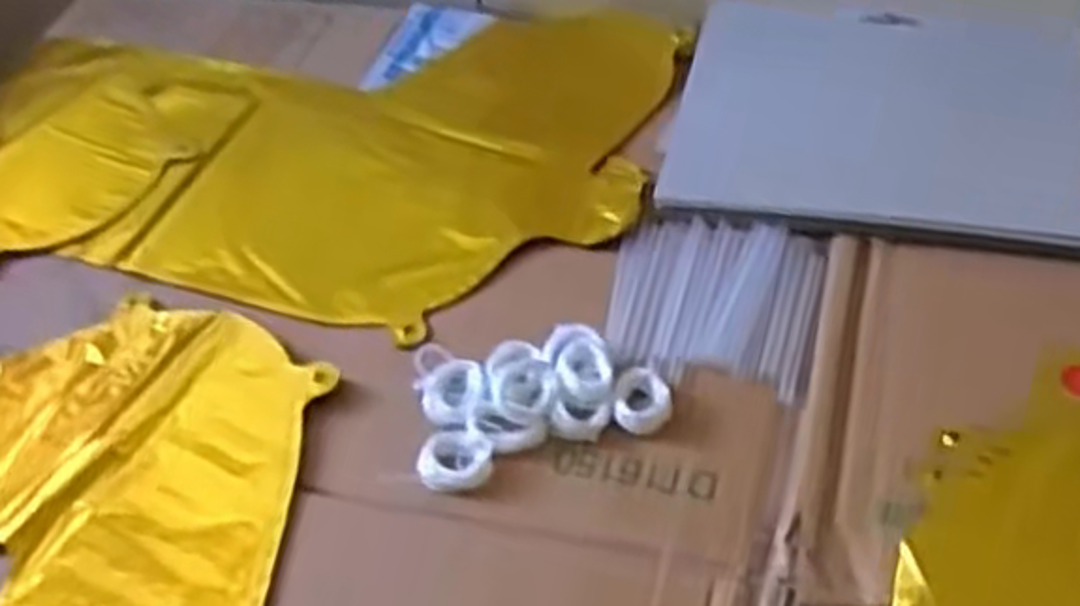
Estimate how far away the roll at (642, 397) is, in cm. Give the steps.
Opposite edges: (642, 366), (642, 437)
Real size: about 2.8 cm
Size in pixels = 437 - 366 = 71 px
Focal length: about 1240 px
Depth = focal length * real size / size in pixels = 1240 * 2.8 / 71 = 48.9 cm
